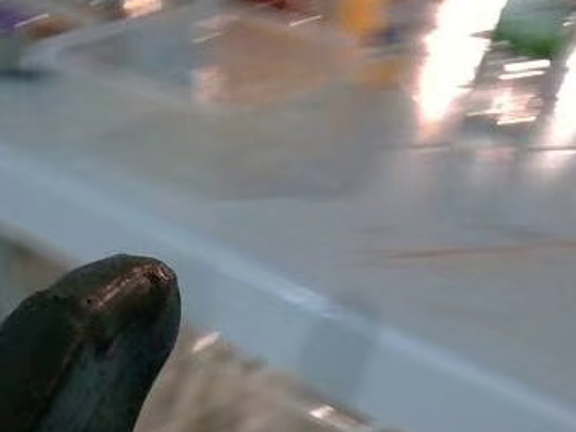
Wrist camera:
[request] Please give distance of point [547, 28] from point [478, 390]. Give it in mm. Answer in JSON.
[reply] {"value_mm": 290}
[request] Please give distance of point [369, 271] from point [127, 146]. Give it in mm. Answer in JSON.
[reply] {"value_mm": 140}
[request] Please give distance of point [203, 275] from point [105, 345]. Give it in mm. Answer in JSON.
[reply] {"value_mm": 177}
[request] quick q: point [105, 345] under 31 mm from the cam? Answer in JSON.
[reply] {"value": false}
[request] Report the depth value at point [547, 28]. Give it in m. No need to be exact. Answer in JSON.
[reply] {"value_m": 0.41}
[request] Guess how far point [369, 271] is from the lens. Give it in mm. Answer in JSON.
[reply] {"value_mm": 255}
